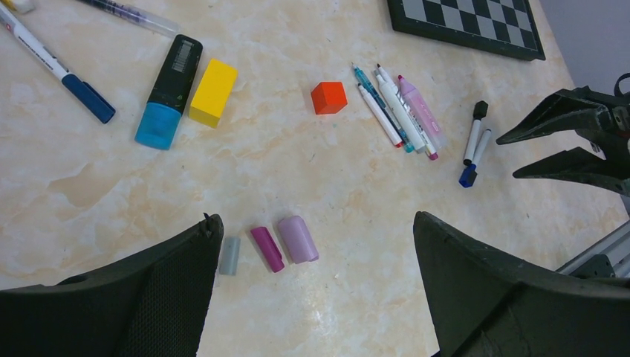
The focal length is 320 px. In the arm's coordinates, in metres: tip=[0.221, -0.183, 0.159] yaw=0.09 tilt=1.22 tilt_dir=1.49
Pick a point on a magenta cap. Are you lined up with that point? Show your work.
Magenta cap: pixel (261, 233)
Where the gripper would land if lowered straight down: (247, 248)
Offset right in the image: about 0.008 m
Offset up in the image: about 0.011 m
Image right, in the arm's axes = (cos(yaw), sin(yaw)) = (cos(0.09), sin(0.09)) = (0.996, 0.090)
Image up, in the arm's axes = (-sin(yaw), cos(yaw)) = (-0.090, 0.996)
Move = offset right * image right + offset up * image up = 0.008 * (0.996, 0.090) + 0.011 * (-0.090, 0.996) = (0.007, 0.012) m
Goal = tip + move = (0.221, -0.183) + (0.007, 0.012) = (0.228, -0.171) m
Distance to move = sqrt(0.007^2 + 0.012^2) = 0.014 m
Lined up (within 0.02 m)? 0.014 < 0.02, so yes
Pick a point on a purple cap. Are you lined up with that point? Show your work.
Purple cap: pixel (292, 226)
Where the gripper would land if lowered straight down: (247, 248)
Offset right in the image: about 0.033 m
Offset up in the image: about 0.019 m
Image right, in the arm's axes = (cos(yaw), sin(yaw)) = (cos(0.09), sin(0.09)) = (0.996, 0.090)
Image up, in the arm's axes = (-sin(yaw), cos(yaw)) = (-0.090, 0.996)
Move = offset right * image right + offset up * image up = 0.033 * (0.996, 0.090) + 0.019 * (-0.090, 0.996) = (0.031, 0.022) m
Goal = tip + move = (0.221, -0.183) + (0.031, 0.022) = (0.252, -0.161) m
Distance to move = sqrt(0.031^2 + 0.022^2) = 0.038 m
Lined up (within 0.02 m)? 0.038 >= 0.02, so no
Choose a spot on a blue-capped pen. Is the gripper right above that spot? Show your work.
Blue-capped pen: pixel (79, 88)
Where the gripper would land if lowered straight down: (247, 248)
Offset right in the image: about -0.139 m
Offset up in the image: about 0.109 m
Image right, in the arm's axes = (cos(yaw), sin(yaw)) = (cos(0.09), sin(0.09)) = (0.996, 0.090)
Image up, in the arm's axes = (-sin(yaw), cos(yaw)) = (-0.090, 0.996)
Move = offset right * image right + offset up * image up = -0.139 * (0.996, 0.090) + 0.109 * (-0.090, 0.996) = (-0.148, 0.096) m
Goal = tip + move = (0.221, -0.183) + (-0.148, 0.096) = (0.073, -0.087) m
Distance to move = sqrt((-0.148)^2 + 0.096^2) = 0.176 m
Lined up (within 0.02 m)? 0.176 >= 0.02, so no
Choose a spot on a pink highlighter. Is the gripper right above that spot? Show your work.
Pink highlighter: pixel (410, 93)
Where the gripper would land if lowered straight down: (247, 248)
Offset right in the image: about 0.178 m
Offset up in the image: about 0.189 m
Image right, in the arm's axes = (cos(yaw), sin(yaw)) = (cos(0.09), sin(0.09)) = (0.996, 0.090)
Image up, in the arm's axes = (-sin(yaw), cos(yaw)) = (-0.090, 0.996)
Move = offset right * image right + offset up * image up = 0.178 * (0.996, 0.090) + 0.189 * (-0.090, 0.996) = (0.160, 0.204) m
Goal = tip + move = (0.221, -0.183) + (0.160, 0.204) = (0.381, 0.021) m
Distance to move = sqrt(0.160^2 + 0.204^2) = 0.259 m
Lined up (within 0.02 m)? 0.259 >= 0.02, so no
